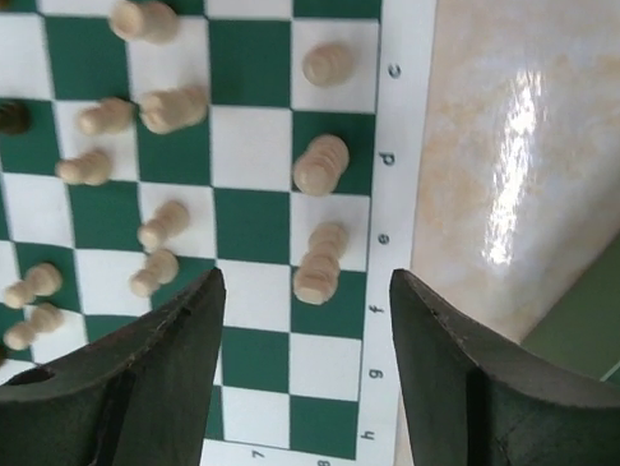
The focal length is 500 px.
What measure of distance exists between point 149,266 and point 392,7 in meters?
0.158

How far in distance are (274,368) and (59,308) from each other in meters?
0.121

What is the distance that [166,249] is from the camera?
250 mm

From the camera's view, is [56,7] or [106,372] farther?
[56,7]

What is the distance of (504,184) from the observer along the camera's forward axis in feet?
0.708

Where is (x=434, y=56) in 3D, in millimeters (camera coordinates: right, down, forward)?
(51, -73, 202)

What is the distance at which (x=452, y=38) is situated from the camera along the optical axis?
0.199 m

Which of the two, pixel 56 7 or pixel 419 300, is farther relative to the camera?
pixel 56 7

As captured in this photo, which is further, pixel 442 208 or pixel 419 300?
pixel 442 208

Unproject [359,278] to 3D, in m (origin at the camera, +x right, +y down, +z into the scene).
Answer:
(0.024, 0.022, 0.240)

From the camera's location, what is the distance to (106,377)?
0.238 feet

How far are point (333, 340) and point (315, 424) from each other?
0.178ft

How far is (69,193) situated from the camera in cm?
24.7

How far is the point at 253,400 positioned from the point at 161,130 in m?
0.155

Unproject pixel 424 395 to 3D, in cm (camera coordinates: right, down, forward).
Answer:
(2.4, 3.4, 10.6)

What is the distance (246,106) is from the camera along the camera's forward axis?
21.9 centimetres

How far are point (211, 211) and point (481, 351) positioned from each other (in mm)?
173

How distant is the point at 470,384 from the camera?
0.250 ft

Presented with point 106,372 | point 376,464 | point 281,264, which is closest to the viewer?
point 106,372

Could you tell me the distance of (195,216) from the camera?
24.1 cm

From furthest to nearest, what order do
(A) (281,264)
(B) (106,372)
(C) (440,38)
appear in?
(A) (281,264) → (C) (440,38) → (B) (106,372)

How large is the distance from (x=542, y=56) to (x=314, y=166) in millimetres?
106

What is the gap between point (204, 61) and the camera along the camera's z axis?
0.215m
